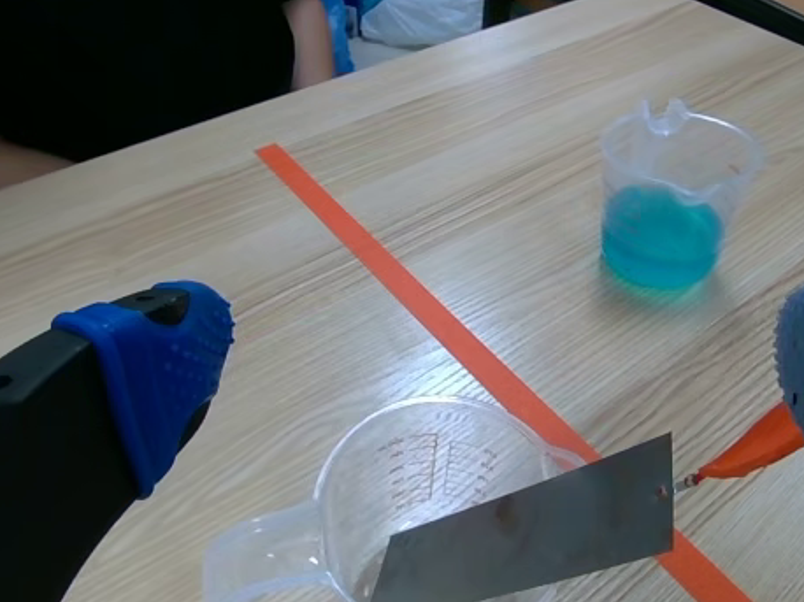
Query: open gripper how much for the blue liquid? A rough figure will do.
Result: About 71 millimetres
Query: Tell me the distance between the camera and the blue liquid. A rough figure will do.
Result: About 415 millimetres
